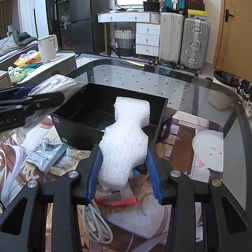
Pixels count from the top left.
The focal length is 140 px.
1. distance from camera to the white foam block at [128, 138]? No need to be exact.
around 0.12 m
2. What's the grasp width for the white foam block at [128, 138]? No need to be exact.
around 0.04 m
